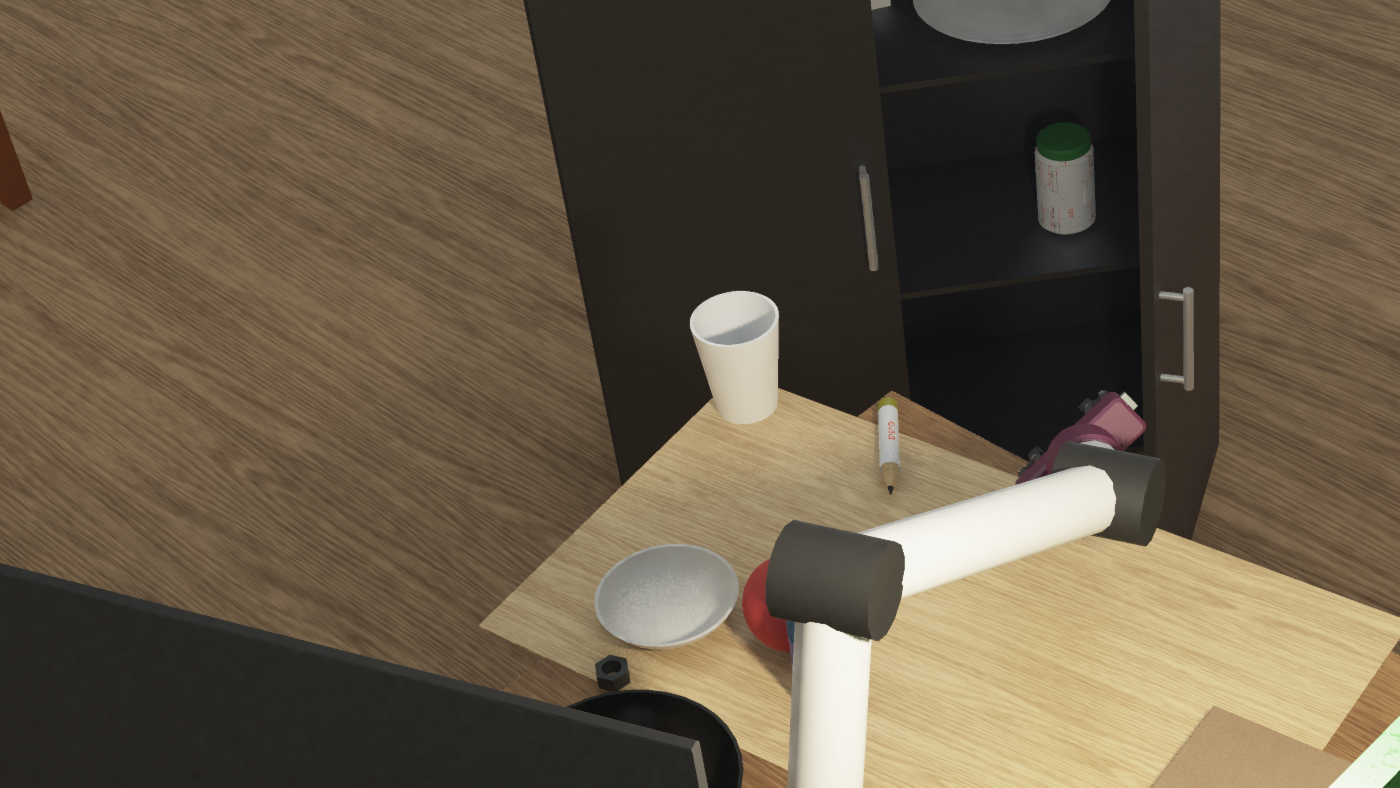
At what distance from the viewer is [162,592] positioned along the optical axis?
322.9 centimetres

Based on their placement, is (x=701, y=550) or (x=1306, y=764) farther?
(x=701, y=550)

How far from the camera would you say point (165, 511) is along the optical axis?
335.3 centimetres

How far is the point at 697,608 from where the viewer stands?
204.1 cm

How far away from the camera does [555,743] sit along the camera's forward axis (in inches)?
49.74

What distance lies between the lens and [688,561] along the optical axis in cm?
206.7

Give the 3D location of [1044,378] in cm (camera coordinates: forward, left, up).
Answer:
(331.3, -45.9, 2.1)

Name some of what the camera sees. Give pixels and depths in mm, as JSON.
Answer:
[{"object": "marker", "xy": [889, 440], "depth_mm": 2150}, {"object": "bowl", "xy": [666, 596], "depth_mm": 2057}]

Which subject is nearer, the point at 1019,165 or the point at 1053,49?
the point at 1053,49

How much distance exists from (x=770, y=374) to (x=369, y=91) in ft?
6.795

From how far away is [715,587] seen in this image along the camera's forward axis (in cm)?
204.9

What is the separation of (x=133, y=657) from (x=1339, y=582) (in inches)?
75.54

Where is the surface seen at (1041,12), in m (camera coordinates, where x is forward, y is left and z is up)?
(2.889, -0.397, 0.443)

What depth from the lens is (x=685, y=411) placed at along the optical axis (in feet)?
10.129

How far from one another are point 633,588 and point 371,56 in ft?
7.578

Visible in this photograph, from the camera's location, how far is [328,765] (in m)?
1.370

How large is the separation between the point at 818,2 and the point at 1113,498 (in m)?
1.092

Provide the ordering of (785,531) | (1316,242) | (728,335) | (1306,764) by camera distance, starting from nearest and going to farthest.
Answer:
1. (785,531)
2. (1306,764)
3. (728,335)
4. (1316,242)
